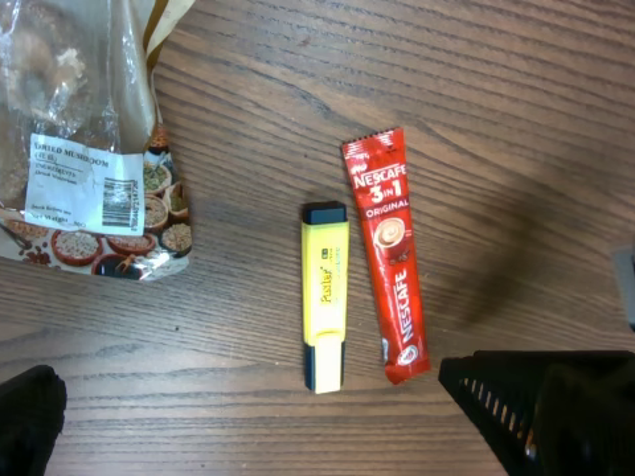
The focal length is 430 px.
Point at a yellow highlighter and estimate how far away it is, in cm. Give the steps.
Location: (323, 216)
Edges: (303, 297), (345, 297)
Apparent span = 345 - 303 = 42 px
Physical span ~ 2.4 cm
Distance = focal length * physical span / apparent span = 430 * 2.4 / 42 = 24.6 cm
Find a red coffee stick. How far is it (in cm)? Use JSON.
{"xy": [373, 154], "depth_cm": 22.7}
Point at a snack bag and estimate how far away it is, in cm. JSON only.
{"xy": [20, 167], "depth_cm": 17.4}
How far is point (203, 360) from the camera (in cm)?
25.5
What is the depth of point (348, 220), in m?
0.240
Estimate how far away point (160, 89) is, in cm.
19.9
